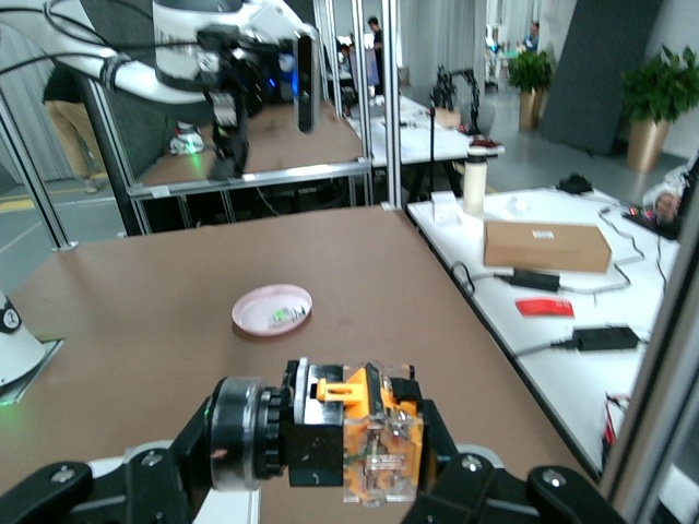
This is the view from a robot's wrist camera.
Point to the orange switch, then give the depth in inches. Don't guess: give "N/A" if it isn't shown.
(369, 427), 4.8 in
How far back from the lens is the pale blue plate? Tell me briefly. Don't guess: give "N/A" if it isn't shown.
N/A
